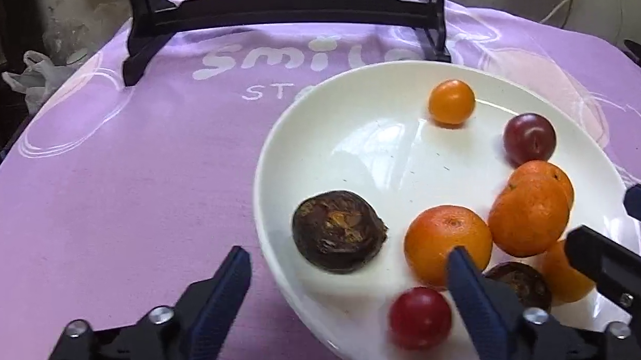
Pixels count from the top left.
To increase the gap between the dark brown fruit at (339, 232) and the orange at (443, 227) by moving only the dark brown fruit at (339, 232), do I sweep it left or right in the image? Left.
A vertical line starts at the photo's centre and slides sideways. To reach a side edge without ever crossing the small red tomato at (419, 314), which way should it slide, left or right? Left.
